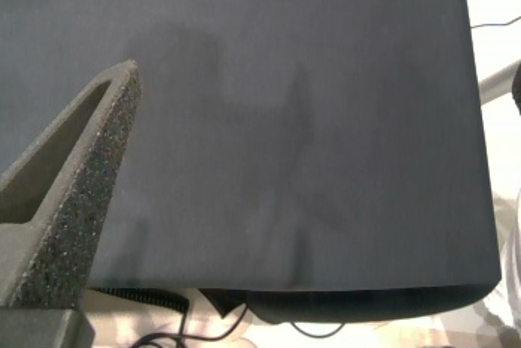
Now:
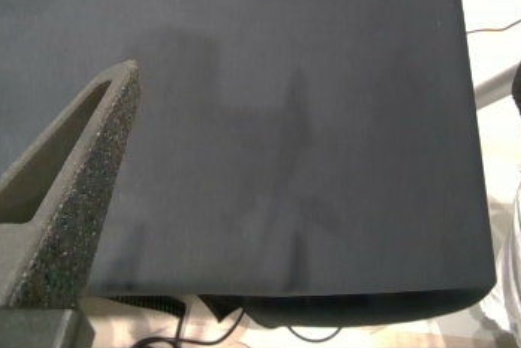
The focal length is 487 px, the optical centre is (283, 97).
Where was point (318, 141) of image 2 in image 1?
[321, 136]
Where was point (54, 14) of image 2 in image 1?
[55, 9]
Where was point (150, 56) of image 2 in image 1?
[151, 51]
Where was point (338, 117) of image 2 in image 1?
[341, 112]
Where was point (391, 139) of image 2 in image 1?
[395, 135]
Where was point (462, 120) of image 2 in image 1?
[466, 115]
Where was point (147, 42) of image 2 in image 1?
[148, 37]
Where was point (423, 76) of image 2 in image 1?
[427, 71]
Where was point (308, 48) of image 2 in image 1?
[311, 43]
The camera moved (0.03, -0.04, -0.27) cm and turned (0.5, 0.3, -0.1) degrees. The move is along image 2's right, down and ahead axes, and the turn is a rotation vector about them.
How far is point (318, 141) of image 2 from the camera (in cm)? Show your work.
In image 1: (321, 136)
Lens distortion: small
Corrected for the turn = (321, 136) rotated by (-0.5, -0.3, 0.1) degrees = (318, 140)
Shift in y = 140 − 141 = -1 px, too small to triangulate
Estimated depth ≈ 34.7 cm
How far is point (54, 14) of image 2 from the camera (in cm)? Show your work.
In image 1: (55, 9)
Lens distortion: small
Corrected for the turn = (55, 9) rotated by (-0.5, -0.3, 0.1) degrees = (52, 13)
Shift in x = 52 − 54 = -2 px, too small to triangulate
Estimated depth ≈ 32.4 cm
